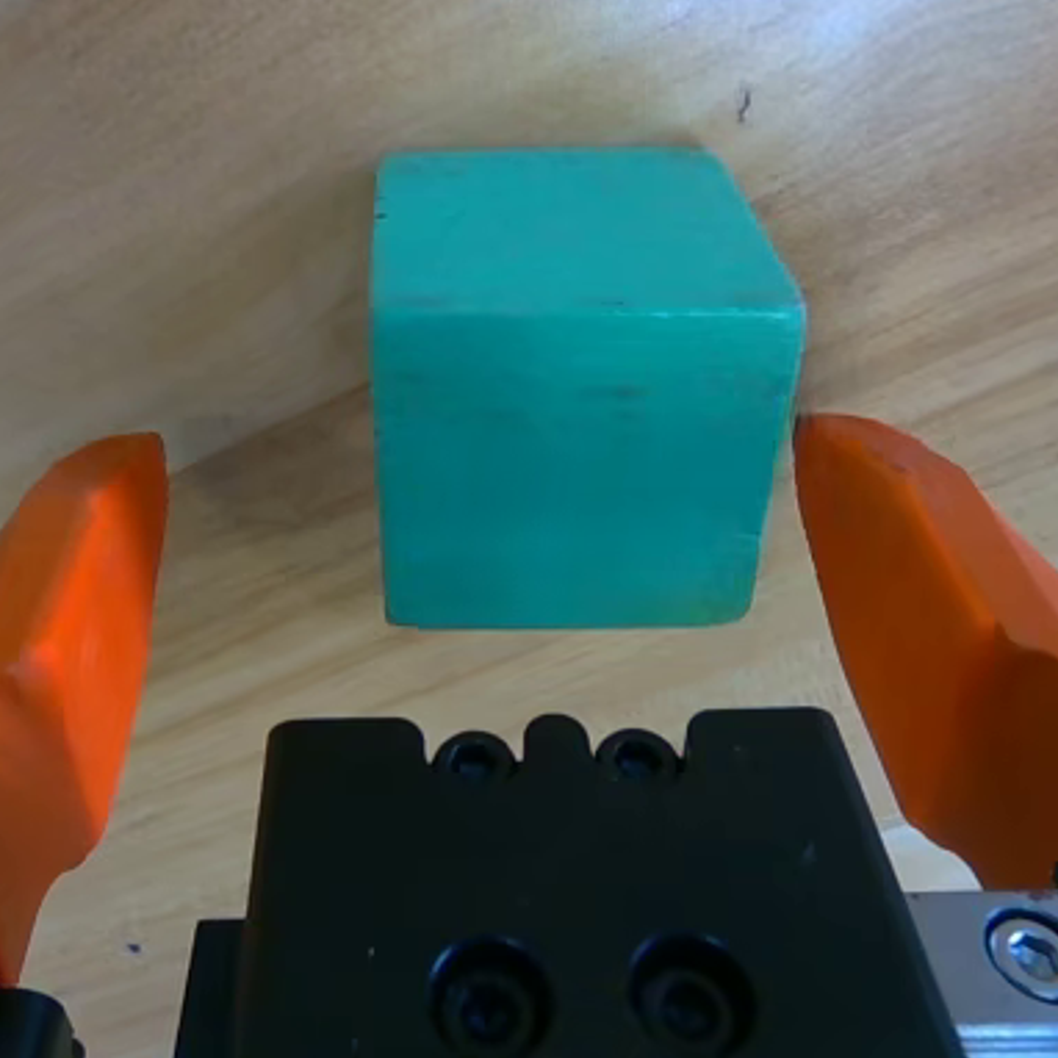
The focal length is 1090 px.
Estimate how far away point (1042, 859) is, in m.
0.092
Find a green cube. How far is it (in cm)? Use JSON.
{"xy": [588, 314], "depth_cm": 9.9}
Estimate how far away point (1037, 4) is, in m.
0.122
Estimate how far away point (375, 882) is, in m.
0.067
